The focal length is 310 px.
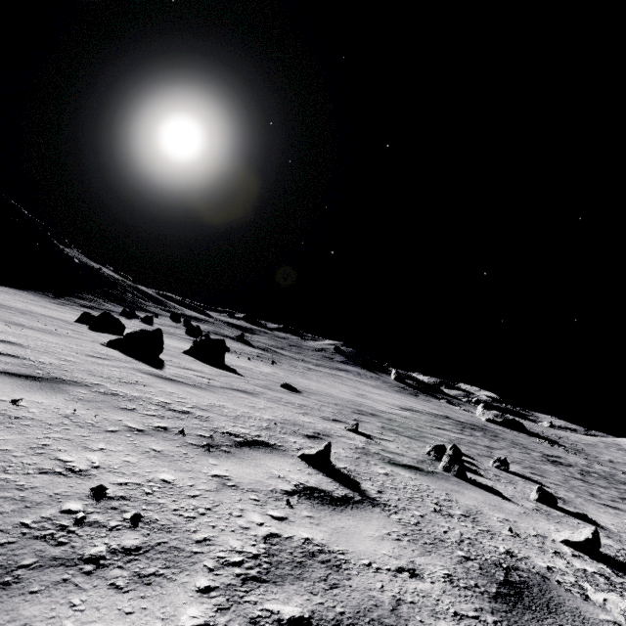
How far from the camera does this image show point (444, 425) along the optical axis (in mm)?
18703

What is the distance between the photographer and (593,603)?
1.78 meters

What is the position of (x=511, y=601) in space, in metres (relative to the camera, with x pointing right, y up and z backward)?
(0.98, -1.43, -1.55)

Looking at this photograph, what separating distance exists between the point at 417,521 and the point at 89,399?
2.93 metres

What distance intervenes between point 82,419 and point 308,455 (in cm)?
186

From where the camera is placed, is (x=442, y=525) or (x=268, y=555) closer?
(x=268, y=555)

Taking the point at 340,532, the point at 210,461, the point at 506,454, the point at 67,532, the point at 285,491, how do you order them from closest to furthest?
1. the point at 67,532
2. the point at 340,532
3. the point at 285,491
4. the point at 210,461
5. the point at 506,454

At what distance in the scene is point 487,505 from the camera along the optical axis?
11.0 ft

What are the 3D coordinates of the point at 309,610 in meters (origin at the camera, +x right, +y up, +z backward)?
(-0.01, -1.04, -1.09)

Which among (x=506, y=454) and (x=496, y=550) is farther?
(x=506, y=454)

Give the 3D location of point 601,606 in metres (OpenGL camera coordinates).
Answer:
(1.63, -1.67, -1.78)

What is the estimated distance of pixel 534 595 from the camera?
1683 mm

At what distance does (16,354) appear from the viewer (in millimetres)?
3781

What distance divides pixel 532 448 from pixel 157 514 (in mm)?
28298

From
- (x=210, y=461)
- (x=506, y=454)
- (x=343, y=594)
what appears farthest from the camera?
(x=506, y=454)

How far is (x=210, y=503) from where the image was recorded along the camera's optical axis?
164 centimetres

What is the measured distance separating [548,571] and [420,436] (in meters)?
7.48

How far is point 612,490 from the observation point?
453 inches

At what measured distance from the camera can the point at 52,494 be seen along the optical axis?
1316 millimetres

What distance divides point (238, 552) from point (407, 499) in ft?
6.29

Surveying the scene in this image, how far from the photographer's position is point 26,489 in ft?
4.26

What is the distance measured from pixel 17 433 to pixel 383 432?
6733 mm

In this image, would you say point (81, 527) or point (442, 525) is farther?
point (442, 525)
